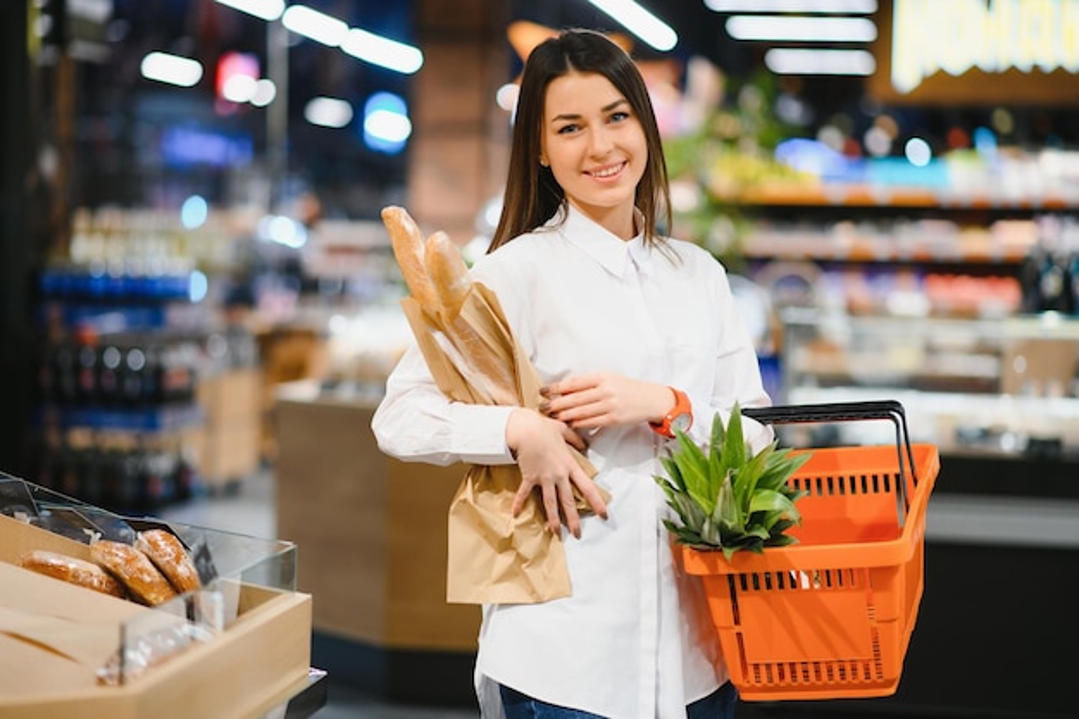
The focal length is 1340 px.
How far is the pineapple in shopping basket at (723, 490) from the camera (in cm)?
180.1
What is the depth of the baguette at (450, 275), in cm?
180.5
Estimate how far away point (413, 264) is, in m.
1.853
